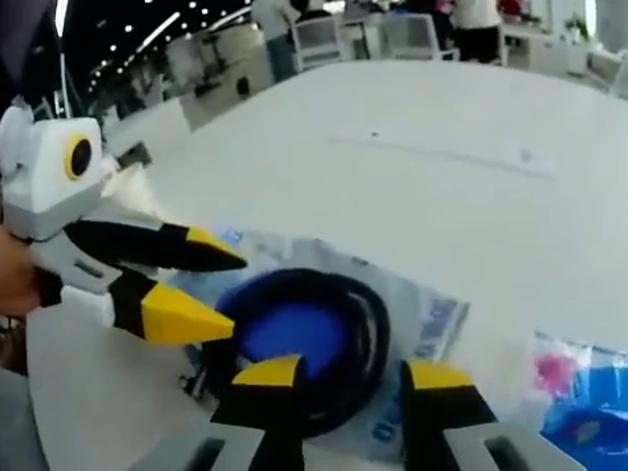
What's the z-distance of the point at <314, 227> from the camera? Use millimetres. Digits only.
248
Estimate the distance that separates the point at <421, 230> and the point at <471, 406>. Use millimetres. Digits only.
163
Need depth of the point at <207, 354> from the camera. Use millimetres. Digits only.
154
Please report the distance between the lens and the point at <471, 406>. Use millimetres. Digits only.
64
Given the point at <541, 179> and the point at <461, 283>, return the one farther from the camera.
point at <541, 179>
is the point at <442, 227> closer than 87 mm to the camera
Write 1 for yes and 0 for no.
0
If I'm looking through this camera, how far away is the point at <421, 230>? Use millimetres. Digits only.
212
